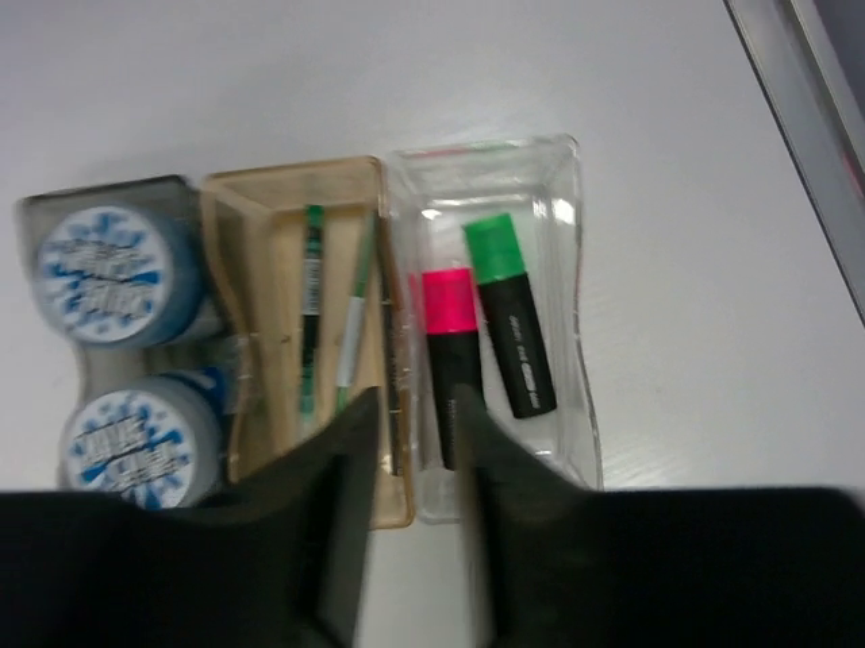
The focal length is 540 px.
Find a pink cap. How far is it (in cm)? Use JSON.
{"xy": [449, 293], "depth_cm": 27.4}
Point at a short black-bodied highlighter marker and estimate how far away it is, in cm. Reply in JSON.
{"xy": [491, 236], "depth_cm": 27.4}
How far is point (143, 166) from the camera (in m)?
0.300
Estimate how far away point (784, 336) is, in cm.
28.4
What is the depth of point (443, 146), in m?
0.292
